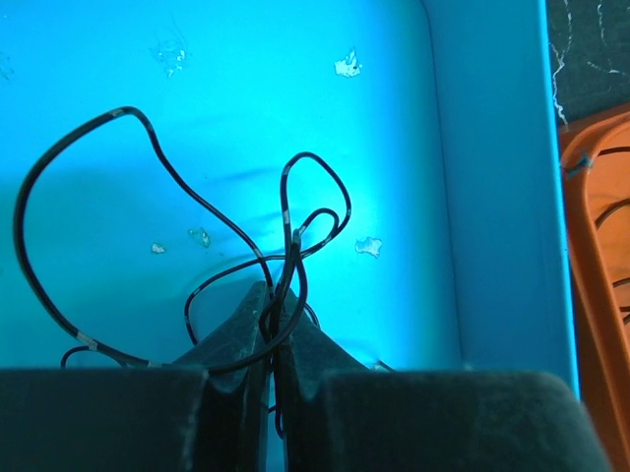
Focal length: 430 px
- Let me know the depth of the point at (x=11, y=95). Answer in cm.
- around 12.9 centimetres
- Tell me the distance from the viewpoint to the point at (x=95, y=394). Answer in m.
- around 0.031 metres
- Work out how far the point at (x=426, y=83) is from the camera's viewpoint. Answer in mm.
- around 164 millimetres
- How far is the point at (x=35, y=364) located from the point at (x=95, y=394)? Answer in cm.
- around 13.1 centimetres
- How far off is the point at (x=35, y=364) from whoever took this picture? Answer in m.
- around 0.133 metres
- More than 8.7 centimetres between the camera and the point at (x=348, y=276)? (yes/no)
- yes
